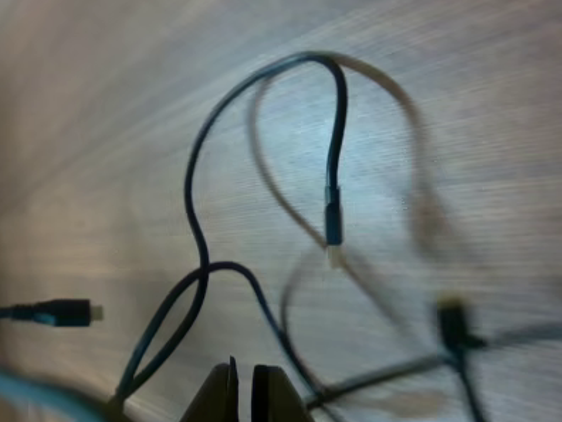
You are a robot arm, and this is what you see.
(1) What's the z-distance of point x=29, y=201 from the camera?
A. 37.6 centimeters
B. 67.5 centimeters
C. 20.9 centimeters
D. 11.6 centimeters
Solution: B.
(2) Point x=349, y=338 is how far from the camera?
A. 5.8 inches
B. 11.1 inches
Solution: B.
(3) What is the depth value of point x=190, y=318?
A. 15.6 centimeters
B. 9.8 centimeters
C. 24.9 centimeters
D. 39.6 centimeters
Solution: D.
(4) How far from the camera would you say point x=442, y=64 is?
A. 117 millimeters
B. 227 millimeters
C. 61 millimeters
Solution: B.
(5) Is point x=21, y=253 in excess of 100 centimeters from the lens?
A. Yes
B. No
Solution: B.
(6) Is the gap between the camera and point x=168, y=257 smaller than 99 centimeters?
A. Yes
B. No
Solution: A.
